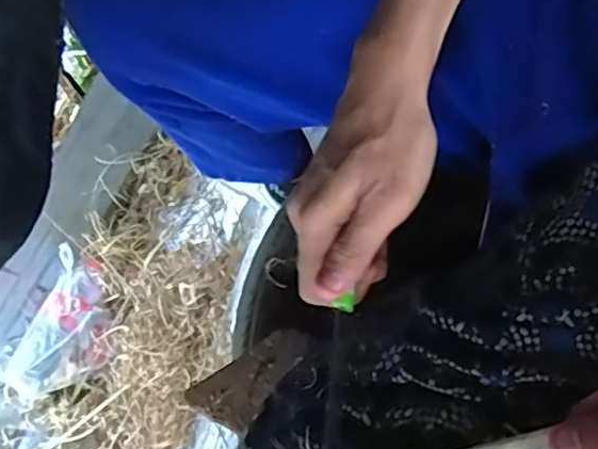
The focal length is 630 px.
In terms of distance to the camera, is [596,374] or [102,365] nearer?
[596,374]

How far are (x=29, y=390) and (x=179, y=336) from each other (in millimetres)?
246

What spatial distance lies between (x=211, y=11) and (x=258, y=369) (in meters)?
0.31

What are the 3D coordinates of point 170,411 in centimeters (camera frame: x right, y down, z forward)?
(-18.8, 27.3, 92.6)

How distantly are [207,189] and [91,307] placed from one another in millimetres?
272

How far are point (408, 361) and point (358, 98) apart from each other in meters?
0.14

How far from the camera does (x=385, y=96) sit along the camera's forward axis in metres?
0.31

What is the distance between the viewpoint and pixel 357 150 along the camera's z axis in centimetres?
31.0

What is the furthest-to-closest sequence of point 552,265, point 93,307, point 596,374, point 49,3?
point 93,307 → point 49,3 → point 552,265 → point 596,374

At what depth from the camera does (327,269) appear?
307 millimetres

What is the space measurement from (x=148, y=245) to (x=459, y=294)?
2.623 ft

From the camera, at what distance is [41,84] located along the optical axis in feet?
1.99

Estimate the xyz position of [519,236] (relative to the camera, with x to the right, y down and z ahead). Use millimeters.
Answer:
(119, 6, 336)

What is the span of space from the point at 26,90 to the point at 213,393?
0.32 m

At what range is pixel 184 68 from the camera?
484 millimetres

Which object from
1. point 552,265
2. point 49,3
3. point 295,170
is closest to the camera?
point 552,265

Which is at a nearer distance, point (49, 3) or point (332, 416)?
point (332, 416)

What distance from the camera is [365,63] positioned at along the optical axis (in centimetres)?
32.7

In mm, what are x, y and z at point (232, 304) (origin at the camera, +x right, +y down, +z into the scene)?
(-100, 122, 961)

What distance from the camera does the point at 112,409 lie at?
3.155 feet

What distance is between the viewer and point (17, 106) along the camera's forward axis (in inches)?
22.49

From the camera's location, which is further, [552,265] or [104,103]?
[104,103]

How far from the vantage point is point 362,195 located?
310 millimetres
